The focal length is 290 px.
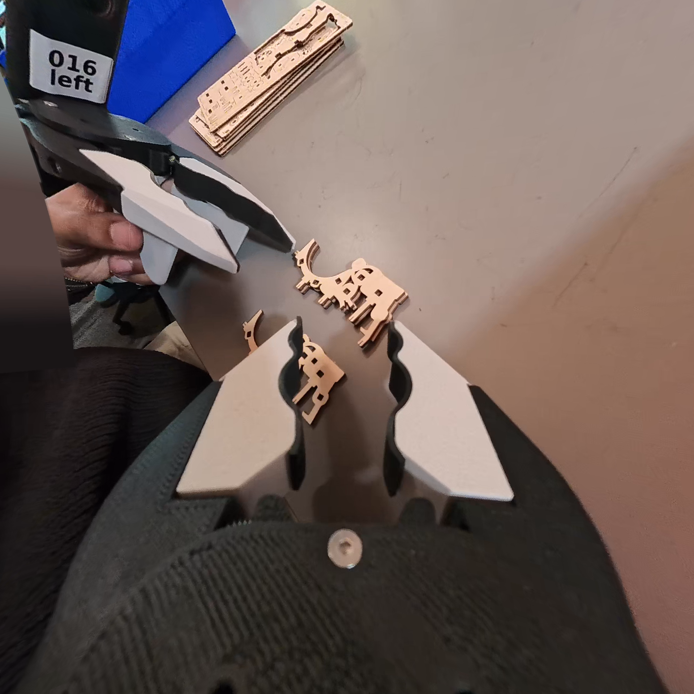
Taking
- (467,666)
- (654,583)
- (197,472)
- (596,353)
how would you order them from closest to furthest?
(467,666) → (197,472) → (654,583) → (596,353)

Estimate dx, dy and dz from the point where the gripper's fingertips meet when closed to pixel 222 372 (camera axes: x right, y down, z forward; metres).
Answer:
(-0.083, 0.031, 0.042)

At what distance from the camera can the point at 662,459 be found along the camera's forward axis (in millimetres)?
105

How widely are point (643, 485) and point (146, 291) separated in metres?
1.688

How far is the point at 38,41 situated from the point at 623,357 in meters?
0.325

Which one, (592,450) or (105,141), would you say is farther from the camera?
(105,141)

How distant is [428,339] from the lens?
5.96 inches

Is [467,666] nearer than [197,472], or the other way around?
[467,666]

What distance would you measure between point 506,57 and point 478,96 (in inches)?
1.43

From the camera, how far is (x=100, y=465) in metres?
0.170

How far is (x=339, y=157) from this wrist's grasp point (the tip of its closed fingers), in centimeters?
15.5

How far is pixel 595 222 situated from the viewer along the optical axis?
0.142m

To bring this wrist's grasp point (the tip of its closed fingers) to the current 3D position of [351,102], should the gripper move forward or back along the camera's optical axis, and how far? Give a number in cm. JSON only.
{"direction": "forward", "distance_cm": 9.6}

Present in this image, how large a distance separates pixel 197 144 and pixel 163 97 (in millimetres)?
157

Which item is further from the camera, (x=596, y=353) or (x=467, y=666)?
(x=596, y=353)

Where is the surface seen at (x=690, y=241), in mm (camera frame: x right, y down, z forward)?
(147, -45, 125)

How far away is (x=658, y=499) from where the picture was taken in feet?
0.333

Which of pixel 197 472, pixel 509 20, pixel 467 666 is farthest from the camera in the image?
pixel 509 20

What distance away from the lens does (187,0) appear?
0.347 metres

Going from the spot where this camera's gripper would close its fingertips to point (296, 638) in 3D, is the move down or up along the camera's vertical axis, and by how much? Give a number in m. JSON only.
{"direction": "down", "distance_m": 0.055}

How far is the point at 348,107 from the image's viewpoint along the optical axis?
0.813 ft

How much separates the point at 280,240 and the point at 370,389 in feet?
0.389

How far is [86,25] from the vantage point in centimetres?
16.1

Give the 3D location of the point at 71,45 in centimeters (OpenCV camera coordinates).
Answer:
(-15.5, -16.9, 16.3)

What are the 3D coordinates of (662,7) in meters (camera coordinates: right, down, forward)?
(0.185, -0.199, 0.171)

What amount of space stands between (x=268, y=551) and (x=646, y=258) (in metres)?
0.182

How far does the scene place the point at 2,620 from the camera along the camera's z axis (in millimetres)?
117
